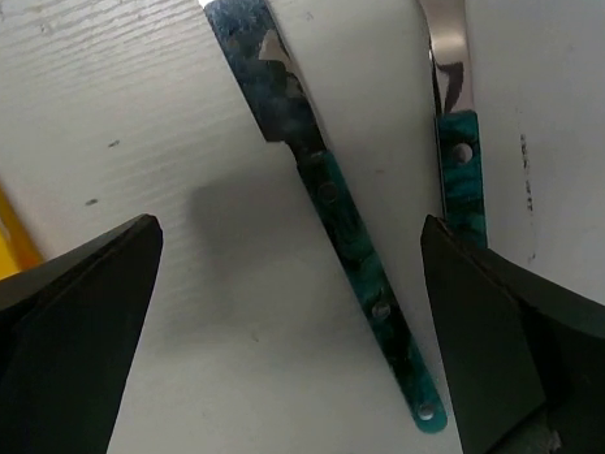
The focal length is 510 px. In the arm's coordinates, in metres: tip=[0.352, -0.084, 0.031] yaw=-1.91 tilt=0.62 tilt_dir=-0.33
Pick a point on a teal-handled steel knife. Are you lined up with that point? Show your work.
Teal-handled steel knife: at (272, 100)
Spot straight below the gripper: (293, 207)
Offset right in the picture ≈ -0.006 m
Offset up in the picture ≈ 0.036 m
Picture right, in the arm's axes = (cos(yaw), sin(yaw)) = (cos(-1.91), sin(-1.91)) = (-0.333, -0.943)
Picture up, in the arm's axes = (-sin(yaw), cos(yaw)) = (0.943, -0.333)
Move = offset right × picture right + offset up × picture up = -0.006 × (-0.333, -0.943) + 0.036 × (0.943, -0.333) = (0.036, -0.006) m
Target = tip + move = (0.352, -0.084) + (0.036, -0.006) = (0.388, -0.090) m
Length of the move = √(0.036² + (-0.006)²) = 0.036 m
Lined up (within 0.02 m)? 0.036 ≥ 0.02, so no
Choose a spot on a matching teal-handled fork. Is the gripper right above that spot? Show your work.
Matching teal-handled fork: at (448, 48)
Spot straight below the gripper: (293, 207)
Offset right in the picture ≈ 0.047 m
Offset up in the picture ≈ 0.051 m
Picture right, in the arm's axes = (cos(yaw), sin(yaw)) = (cos(-1.91), sin(-1.91)) = (-0.333, -0.943)
Picture up, in the arm's axes = (-sin(yaw), cos(yaw)) = (0.943, -0.333)
Move = offset right × picture right + offset up × picture up = 0.047 × (-0.333, -0.943) + 0.051 × (0.943, -0.333) = (0.032, -0.061) m
Target = tip + move = (0.352, -0.084) + (0.032, -0.061) = (0.384, -0.145) m
Length of the move = √(0.032² + (-0.061)²) = 0.069 m
Lined up (within 0.02 m)? 0.069 ≥ 0.02, so no
